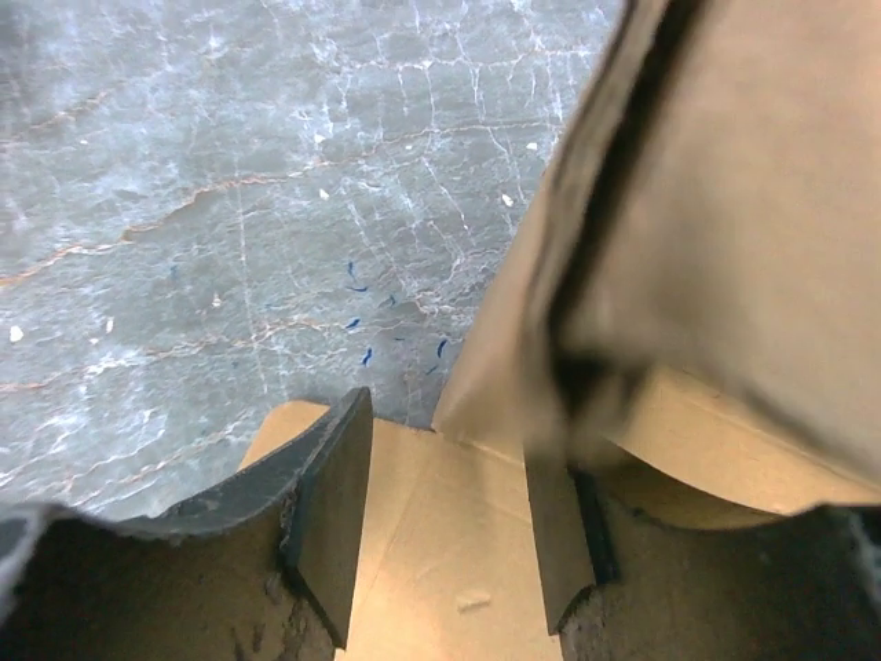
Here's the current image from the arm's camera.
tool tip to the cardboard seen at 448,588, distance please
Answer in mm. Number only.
80

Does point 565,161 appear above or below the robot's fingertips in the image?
above

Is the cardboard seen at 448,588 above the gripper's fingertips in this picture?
no

